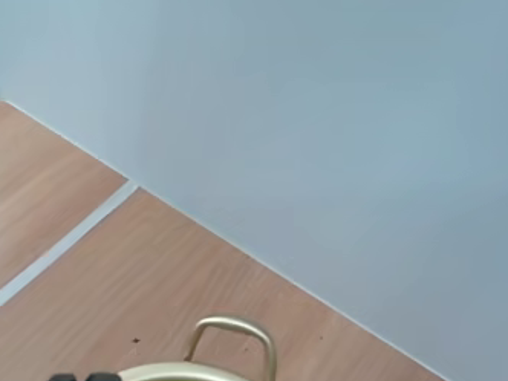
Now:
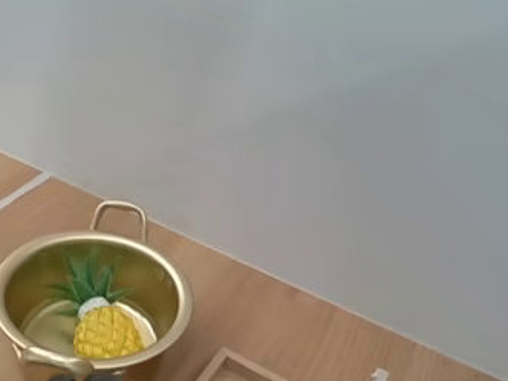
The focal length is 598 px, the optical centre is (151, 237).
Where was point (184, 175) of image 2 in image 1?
[344, 236]
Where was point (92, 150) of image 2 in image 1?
[200, 169]
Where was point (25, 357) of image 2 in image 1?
out of view
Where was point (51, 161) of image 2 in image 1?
[142, 168]
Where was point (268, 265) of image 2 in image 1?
out of view
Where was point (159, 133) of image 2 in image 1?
[309, 173]
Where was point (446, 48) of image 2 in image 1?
out of view
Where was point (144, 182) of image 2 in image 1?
[278, 228]
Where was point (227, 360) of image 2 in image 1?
out of view
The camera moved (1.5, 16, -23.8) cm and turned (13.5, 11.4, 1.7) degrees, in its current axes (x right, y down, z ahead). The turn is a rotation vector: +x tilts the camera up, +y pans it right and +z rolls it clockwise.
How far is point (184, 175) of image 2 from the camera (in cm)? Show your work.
Match in image 1: (344, 236)
Lens distortion: small
Without the rotation = (344, 236) rotated by (-13.5, -11.4, -1.7) degrees = (224, 373)
Shift in y = 373 - 175 = 198 px
Pixels from centre = 373 - 237 = 136 px
Depth = (focal length × move down - pixels from centre × move ahead) / shift = (598 × 16 - 136 × (-23.8)) / 198 = (9568 - (-3236.8)) / 198 = 12804.8 / 198 = 64.7 cm
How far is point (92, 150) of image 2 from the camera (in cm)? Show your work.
Match in image 1: (200, 169)
Lens distortion: small
Without the rotation = (200, 169) rotated by (-13.5, -11.4, -1.7) degrees = (80, 311)
Shift in y = 311 - 150 = 161 px
Pixels from centre = 311 - 237 = 74 px
Depth = (focal length × move down - pixels from centre × move ahead) / shift = (598 × 16 - 74 × (-23.8)) / 161 = (9568 - (-1761.2)) / 161 = 11329.2 / 161 = 70.4 cm
